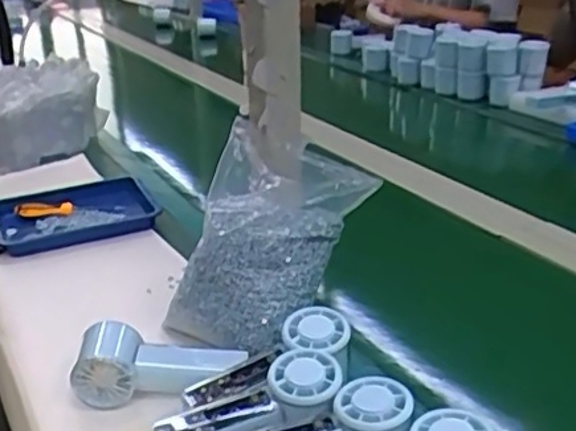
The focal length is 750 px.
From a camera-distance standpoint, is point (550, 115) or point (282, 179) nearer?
point (282, 179)

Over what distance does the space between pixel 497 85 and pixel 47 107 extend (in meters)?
0.787

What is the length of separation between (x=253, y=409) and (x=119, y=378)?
0.126 m

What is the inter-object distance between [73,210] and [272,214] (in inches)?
16.08

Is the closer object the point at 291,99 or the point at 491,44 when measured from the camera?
the point at 291,99

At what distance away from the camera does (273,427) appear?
55.5 centimetres

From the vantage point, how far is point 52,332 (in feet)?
2.443

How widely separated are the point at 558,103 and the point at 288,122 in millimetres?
711

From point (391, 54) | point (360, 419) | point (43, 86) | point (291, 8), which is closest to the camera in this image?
point (360, 419)

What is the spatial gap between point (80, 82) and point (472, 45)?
0.683 m

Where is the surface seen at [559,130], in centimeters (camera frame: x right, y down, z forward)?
(44.1, -13.9, 123.5)

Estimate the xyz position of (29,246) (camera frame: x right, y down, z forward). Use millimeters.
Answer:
(-325, 39, 925)

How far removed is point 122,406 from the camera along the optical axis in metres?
0.631

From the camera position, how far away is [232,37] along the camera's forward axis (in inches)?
79.76

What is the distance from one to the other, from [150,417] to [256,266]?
0.512 ft

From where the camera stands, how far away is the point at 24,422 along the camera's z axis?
64.3 cm

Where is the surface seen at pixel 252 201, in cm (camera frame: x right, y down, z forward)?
(-3.3, -1.3, 68.8)

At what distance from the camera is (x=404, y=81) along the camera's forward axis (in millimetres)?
1541

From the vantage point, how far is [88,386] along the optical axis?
62.6cm

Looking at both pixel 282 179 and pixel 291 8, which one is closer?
pixel 291 8

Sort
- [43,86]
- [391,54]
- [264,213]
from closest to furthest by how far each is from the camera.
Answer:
[264,213]
[43,86]
[391,54]

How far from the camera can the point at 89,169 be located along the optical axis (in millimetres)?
1107

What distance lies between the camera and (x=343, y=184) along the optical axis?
0.652 m
